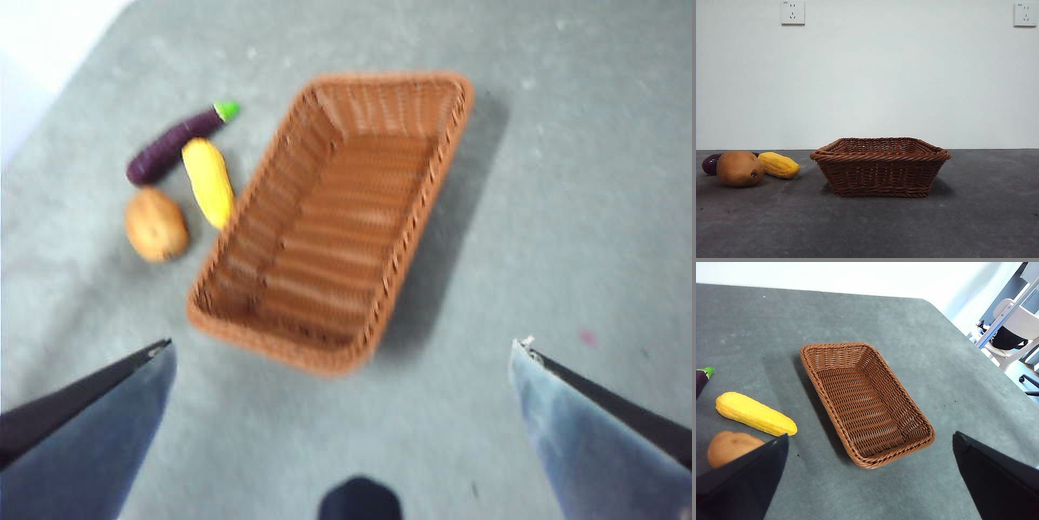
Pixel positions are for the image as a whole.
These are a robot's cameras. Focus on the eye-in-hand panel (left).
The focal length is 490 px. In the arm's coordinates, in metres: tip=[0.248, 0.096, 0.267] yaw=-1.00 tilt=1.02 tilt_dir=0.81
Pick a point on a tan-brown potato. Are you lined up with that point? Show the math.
Tan-brown potato: at (157, 224)
Going straight down, the gripper lands at: (483, 500)
Gap right in the picture: about -0.299 m
Gap up in the picture: about 0.271 m
Picture right, in the arm's axes = (cos(yaw), sin(yaw)) = (cos(-1.00), sin(-1.00)) = (0.540, -0.841)
Picture up, in the arm's axes = (-sin(yaw), cos(yaw)) = (0.841, 0.540)
Move = gap right * picture right + gap up * picture up = -0.299 * (0.540, -0.841) + 0.271 * (0.841, 0.540) = (0.066, 0.398) m
Goal = tip + move = (0.248, 0.096) + (0.066, 0.398) = (0.314, 0.494) m
Length of the move = sqrt(0.066^2 + 0.398^2) = 0.403 m
Lined up (within 0.02 m)? 0.403 >= 0.02, so no
